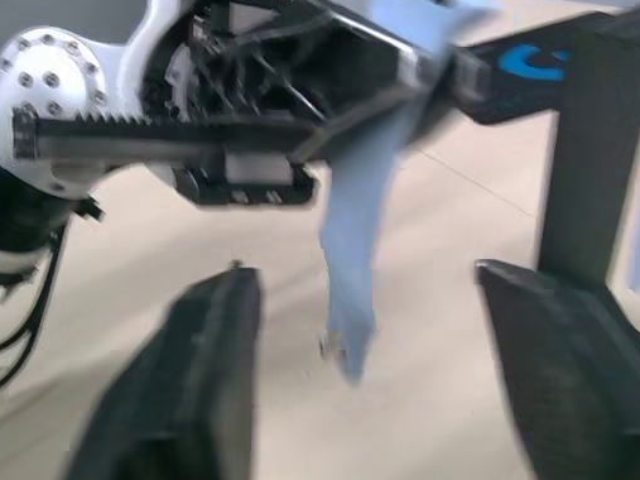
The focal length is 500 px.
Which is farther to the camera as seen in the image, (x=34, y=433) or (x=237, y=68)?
(x=34, y=433)

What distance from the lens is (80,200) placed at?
0.838 ft

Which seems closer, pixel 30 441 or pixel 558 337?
pixel 558 337

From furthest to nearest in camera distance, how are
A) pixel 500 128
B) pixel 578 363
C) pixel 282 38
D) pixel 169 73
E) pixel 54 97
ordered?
pixel 500 128 > pixel 54 97 > pixel 169 73 > pixel 282 38 > pixel 578 363

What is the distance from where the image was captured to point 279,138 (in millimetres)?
116

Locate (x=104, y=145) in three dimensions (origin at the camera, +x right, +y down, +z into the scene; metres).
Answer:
(-0.053, -0.023, 0.119)

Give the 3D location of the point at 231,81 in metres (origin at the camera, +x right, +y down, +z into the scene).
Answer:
(-0.022, -0.040, 0.124)

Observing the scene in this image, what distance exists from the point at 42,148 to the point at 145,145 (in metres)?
0.024

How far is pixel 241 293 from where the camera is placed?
0.081m

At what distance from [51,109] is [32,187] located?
1.68 inches

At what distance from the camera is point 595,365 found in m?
0.064

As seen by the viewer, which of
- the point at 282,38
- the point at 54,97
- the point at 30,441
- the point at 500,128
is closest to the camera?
the point at 282,38

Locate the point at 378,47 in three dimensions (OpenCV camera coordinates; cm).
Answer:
(1.1, -3.8, 9.7)

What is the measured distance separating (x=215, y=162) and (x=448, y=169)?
1.052ft

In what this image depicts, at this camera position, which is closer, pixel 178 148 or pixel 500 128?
pixel 178 148

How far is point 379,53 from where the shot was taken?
3.80 inches

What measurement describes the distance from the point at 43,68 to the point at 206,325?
0.611 feet

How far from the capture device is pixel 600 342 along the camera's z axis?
0.067 meters

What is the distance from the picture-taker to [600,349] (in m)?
0.066

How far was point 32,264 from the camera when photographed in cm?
25.7

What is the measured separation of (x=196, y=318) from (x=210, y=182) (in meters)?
0.064

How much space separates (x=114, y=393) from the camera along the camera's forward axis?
6.2cm

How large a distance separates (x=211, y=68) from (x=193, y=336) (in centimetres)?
8.5
